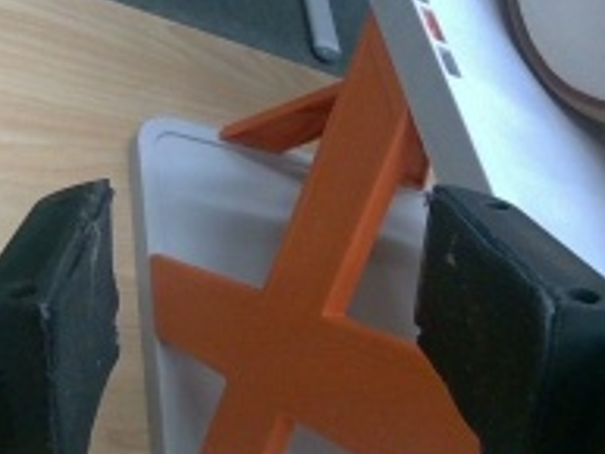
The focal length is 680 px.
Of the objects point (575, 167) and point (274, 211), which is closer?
point (575, 167)

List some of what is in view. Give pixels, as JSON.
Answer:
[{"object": "stand", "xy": [358, 295]}]

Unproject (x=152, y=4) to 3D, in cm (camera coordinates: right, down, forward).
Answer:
(-31.2, -46.1, 137.1)

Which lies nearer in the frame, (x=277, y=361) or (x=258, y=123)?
(x=277, y=361)

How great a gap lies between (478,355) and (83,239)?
0.174 ft

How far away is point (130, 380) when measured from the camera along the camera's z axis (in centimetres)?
26.6

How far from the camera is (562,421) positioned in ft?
0.266

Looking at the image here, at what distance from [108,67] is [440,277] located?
0.289 metres

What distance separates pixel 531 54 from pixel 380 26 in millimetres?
49

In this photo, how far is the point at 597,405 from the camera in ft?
0.265

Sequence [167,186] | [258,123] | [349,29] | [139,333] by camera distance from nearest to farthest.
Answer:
[139,333] < [167,186] < [258,123] < [349,29]

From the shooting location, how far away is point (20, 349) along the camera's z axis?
0.226ft

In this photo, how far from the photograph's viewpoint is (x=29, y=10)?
1.100 ft

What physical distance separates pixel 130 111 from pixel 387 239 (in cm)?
15.9

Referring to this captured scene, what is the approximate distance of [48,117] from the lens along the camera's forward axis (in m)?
0.307

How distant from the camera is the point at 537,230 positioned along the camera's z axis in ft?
0.306

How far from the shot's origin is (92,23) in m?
0.358

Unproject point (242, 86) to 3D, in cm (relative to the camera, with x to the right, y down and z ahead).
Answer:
(-3.7, -8.4, 40.5)
